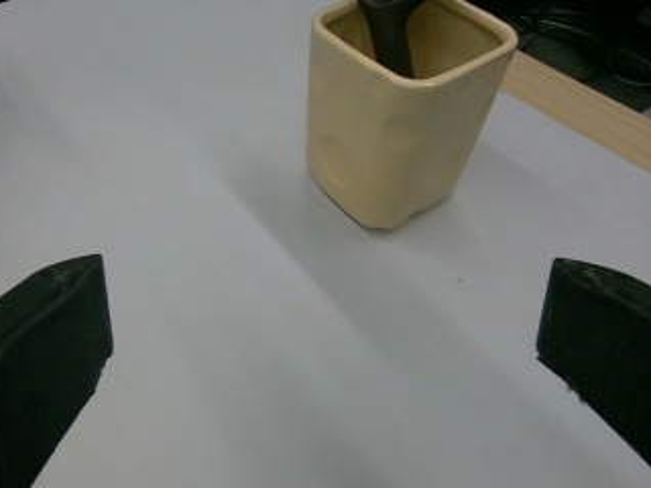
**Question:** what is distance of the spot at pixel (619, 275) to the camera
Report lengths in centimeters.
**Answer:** 8.5 centimetres

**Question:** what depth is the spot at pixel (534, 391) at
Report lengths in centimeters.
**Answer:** 23.0 centimetres

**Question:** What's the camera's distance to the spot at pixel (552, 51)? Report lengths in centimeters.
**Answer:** 161.1 centimetres

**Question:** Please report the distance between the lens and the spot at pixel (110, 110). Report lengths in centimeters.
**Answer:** 33.8 centimetres

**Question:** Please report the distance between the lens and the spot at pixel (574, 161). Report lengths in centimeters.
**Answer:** 33.1 centimetres

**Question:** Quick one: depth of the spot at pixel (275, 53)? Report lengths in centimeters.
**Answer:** 39.6 centimetres

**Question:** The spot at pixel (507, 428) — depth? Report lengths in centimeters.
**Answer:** 21.8 centimetres

